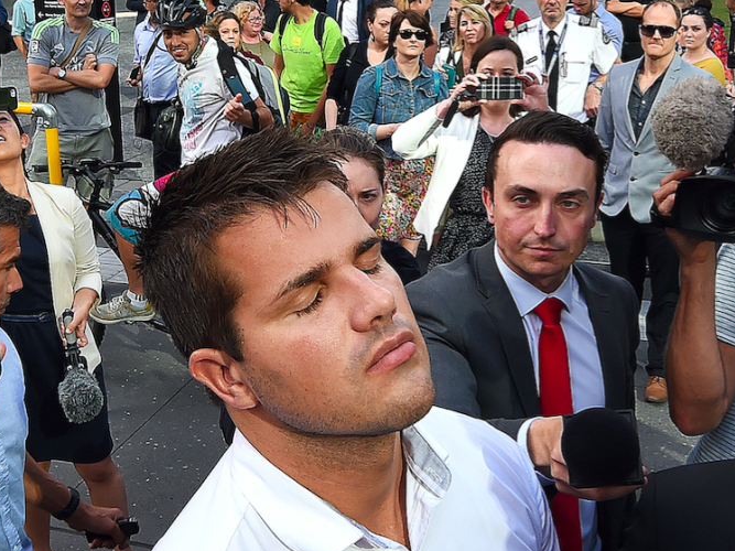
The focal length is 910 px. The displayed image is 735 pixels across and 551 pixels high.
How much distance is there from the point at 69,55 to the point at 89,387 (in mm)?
4490

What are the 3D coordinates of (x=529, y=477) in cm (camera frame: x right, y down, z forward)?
(32, 40, 182)

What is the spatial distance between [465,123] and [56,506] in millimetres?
3027

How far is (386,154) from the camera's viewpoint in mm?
5982

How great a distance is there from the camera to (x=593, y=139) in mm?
2735

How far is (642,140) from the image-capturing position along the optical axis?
572 centimetres

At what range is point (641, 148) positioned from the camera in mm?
5739

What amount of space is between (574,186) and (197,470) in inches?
116

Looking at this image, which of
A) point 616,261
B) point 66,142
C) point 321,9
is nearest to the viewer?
point 616,261

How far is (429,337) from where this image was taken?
234 centimetres

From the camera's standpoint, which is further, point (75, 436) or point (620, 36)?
point (620, 36)

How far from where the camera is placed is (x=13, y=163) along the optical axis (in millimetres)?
3991

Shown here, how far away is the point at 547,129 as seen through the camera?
106 inches

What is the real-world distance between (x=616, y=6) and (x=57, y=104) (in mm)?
6629

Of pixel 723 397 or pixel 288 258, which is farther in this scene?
pixel 723 397

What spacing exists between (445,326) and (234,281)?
3.10 feet

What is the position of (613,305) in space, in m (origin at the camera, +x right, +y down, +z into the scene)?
(0.70, 0.09, 2.61)

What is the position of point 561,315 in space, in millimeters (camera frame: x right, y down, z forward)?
(530, 110, 2520)

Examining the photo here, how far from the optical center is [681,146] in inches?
98.2

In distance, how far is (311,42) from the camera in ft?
29.2

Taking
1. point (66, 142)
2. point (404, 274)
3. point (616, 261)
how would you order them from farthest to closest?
point (66, 142)
point (616, 261)
point (404, 274)

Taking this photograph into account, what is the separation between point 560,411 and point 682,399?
0.39 m

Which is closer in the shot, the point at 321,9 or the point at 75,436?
the point at 75,436
